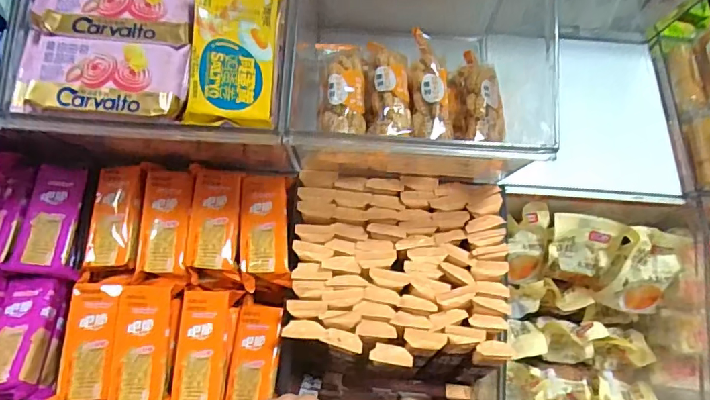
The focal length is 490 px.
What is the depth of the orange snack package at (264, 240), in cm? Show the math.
Edges: (250, 174), (254, 292)
True size ≈ 13.3 cm
Size in pixels = √((254 − 250)² + (292 − 174)²) = 118 px
Distance = focal length × true size ÷ size in pixels = 490 × 13.3 ÷ 118 = 55.2 cm
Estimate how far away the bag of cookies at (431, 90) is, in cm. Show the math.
Edges: (419, 27), (424, 138)
True size ≈ 12.6 cm
Size in pixels = √((424 − 419)² + (138 − 27)²) = 111 px
Distance = focal length × true size ÷ size in pixels = 490 × 12.6 ÷ 111 = 55.6 cm
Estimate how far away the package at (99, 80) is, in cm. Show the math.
Edges: (18, 72), (187, 89)
True size ≈ 14.7 cm
Size in pixels = √((187 − 18)² + (89 − 72)²) = 170 px
Distance = focal length × true size ÷ size in pixels = 490 × 14.7 ÷ 170 = 42.4 cm
